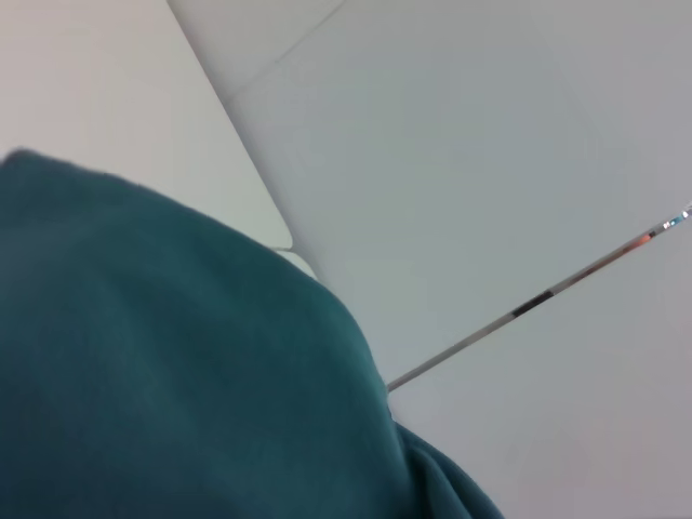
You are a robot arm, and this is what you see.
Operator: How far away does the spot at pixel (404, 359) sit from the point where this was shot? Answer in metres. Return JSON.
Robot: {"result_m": 0.660}
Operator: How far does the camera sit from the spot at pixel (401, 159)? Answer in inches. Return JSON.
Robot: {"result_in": 25.6}
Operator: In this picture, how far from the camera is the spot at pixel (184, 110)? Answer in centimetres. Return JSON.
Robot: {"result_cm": 66.0}
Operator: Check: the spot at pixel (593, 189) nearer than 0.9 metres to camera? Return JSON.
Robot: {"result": true}
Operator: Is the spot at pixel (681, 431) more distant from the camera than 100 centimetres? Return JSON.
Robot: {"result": false}
